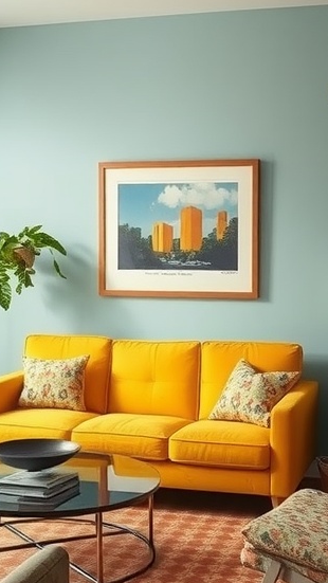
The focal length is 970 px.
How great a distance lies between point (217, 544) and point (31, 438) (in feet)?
3.56

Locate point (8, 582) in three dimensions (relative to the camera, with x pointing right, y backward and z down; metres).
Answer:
(-0.40, -2.47, 0.75)

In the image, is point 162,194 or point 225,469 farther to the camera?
point 162,194

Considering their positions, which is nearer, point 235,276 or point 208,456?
point 208,456

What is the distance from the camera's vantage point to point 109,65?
601 cm

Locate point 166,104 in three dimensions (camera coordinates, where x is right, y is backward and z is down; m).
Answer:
(0.02, -5.92, -1.15)

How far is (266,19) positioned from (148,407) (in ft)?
7.84

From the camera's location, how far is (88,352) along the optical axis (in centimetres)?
582

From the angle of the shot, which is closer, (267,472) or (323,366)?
(267,472)

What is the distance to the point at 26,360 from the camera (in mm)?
5780

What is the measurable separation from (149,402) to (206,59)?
2.08 meters

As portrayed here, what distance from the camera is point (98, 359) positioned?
19.0 feet

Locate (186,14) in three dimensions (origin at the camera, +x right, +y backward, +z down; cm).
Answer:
(14, -583, -168)

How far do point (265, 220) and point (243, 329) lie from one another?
67 centimetres

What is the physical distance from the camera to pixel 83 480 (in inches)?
161

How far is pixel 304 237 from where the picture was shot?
571 cm

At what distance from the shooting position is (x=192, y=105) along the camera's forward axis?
5.88 m

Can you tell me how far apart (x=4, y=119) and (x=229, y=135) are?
4.94 feet

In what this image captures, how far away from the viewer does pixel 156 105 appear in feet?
19.5

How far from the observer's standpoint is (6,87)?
6.24 meters

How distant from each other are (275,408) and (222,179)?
1611 millimetres
